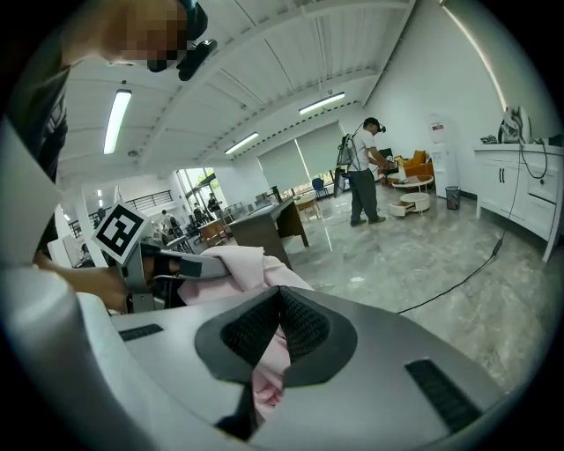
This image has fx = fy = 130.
Input: What distance separates the standing person near (361, 172) from the camera?
Output: 1.49 metres
Input: Would you say the cloth near (237, 263) or the point at (281, 249) is farther from the camera?
Output: The point at (281, 249)
Input: i need the depth for the point at (398, 175)
Output: 2.39 metres
